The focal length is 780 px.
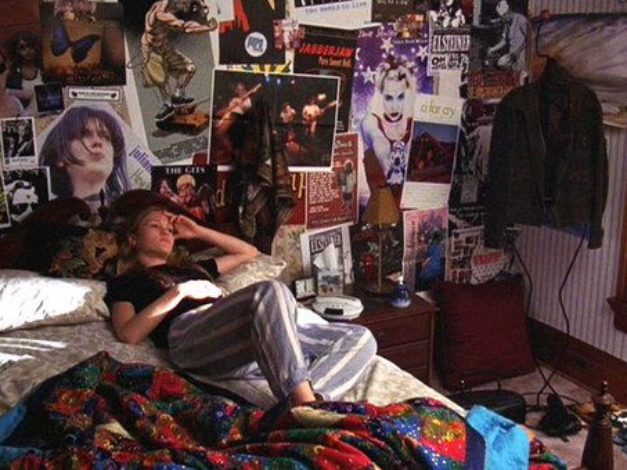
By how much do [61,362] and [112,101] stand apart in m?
1.10

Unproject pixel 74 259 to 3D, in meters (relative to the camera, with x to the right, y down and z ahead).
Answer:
(-0.83, 0.08, 2.73)

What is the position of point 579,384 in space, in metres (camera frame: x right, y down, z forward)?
(1.24, 0.70, 3.65)

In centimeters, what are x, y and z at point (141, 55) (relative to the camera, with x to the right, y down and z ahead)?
(-65, -68, 298)

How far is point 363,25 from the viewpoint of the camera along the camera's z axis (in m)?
3.34

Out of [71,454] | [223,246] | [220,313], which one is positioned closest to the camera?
[71,454]

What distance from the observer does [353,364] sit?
7.82ft

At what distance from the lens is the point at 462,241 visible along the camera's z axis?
150 inches

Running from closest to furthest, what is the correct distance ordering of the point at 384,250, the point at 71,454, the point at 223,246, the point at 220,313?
1. the point at 71,454
2. the point at 220,313
3. the point at 223,246
4. the point at 384,250

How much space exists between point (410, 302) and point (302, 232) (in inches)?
21.9

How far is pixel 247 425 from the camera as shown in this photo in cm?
185

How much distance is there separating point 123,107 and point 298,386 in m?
1.41

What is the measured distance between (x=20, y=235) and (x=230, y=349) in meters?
1.00

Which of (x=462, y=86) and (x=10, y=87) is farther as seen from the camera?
(x=462, y=86)

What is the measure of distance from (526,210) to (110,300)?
71.8 inches

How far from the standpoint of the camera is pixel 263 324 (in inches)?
90.0

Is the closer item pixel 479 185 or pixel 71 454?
pixel 71 454

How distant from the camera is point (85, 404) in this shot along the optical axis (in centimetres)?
190

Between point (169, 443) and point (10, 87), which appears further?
point (10, 87)

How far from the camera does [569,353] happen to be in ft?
12.2

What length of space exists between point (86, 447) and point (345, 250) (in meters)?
1.98

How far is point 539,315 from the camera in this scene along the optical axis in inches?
153

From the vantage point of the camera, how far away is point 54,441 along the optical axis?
179 centimetres
